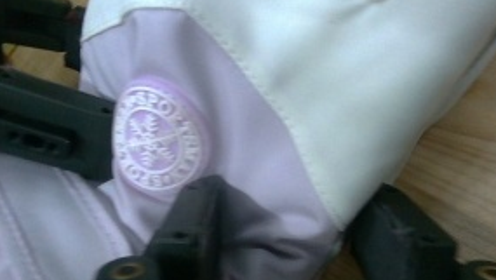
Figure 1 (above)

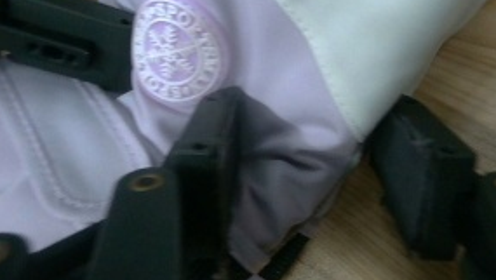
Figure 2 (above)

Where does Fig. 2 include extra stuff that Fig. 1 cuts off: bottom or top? bottom
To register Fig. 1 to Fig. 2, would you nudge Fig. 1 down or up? up
